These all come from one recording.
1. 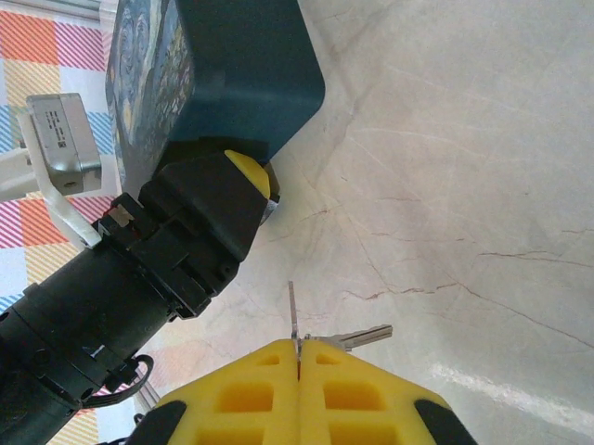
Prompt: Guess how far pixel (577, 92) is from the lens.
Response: 4.2 inches.

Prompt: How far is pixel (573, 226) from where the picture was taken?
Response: 4.3 inches.

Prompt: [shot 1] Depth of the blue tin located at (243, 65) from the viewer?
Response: 6.6 inches.

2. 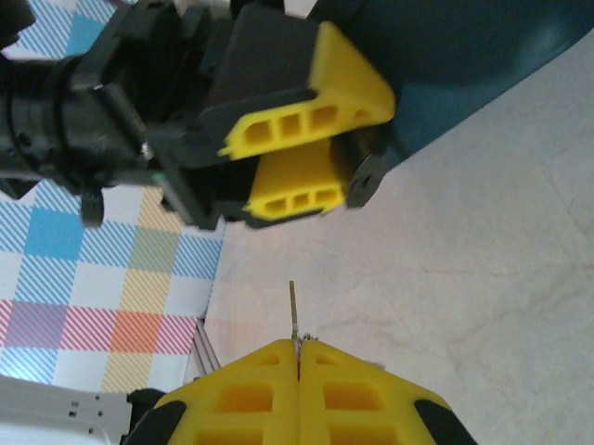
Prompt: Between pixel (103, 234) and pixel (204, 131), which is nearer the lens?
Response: Pixel (204, 131).

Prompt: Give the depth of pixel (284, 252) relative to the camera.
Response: 17.7 inches.

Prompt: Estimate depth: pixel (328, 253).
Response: 14.0 inches.

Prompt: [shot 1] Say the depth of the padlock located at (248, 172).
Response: 7.8 inches.

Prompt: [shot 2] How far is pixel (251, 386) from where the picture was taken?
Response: 2.8 inches.

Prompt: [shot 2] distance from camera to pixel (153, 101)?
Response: 5.0 inches.

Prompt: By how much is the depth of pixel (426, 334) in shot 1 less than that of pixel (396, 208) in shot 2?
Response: 4.8 inches.

